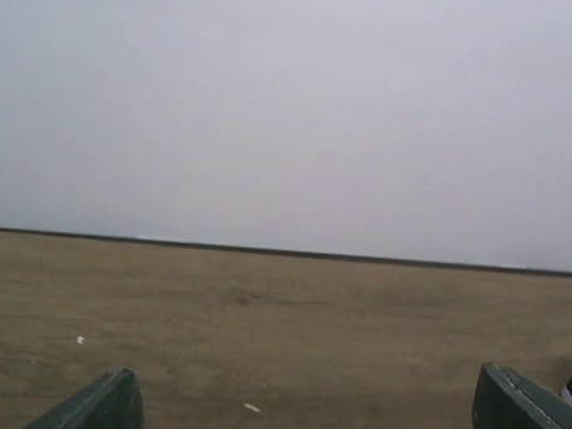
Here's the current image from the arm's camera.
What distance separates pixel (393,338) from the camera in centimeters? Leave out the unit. 57.4
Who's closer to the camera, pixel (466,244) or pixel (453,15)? pixel (453,15)
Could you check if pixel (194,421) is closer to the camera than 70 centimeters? yes
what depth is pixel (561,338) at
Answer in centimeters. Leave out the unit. 62.4
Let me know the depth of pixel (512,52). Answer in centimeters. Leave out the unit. 58.8
